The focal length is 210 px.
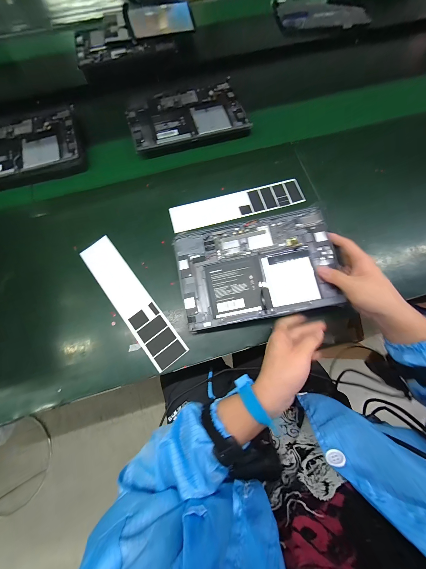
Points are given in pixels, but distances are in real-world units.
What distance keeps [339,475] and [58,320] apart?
2.220 feet

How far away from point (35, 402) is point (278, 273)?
0.438m

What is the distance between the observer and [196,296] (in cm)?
35.2

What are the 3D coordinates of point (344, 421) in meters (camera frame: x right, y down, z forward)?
(0.163, 0.169, 0.263)

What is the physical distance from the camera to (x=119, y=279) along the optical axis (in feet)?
1.273

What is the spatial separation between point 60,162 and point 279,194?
1.520 feet

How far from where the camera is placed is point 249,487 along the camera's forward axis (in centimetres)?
23.9

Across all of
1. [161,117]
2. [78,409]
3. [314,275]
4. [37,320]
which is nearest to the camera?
[314,275]

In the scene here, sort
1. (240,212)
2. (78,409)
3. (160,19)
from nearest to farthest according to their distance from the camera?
(240,212)
(160,19)
(78,409)

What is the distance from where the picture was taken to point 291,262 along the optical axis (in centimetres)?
35.0

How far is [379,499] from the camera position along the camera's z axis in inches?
7.14

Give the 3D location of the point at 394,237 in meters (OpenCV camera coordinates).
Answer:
(0.390, -0.100, 0.456)

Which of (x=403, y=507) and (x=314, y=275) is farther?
(x=314, y=275)

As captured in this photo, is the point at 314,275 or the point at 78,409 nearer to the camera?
the point at 314,275

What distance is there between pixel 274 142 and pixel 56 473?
1.658m

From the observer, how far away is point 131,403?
984 millimetres

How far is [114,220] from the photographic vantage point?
416 millimetres

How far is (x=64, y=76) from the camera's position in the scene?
2.828ft

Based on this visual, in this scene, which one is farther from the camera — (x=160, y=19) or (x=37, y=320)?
(x=160, y=19)

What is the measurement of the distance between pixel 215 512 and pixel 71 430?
1.046m

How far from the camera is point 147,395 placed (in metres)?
0.993

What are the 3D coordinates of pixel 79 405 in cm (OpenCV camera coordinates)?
(-60.2, 54.3, 95.6)

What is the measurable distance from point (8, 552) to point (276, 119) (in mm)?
2011
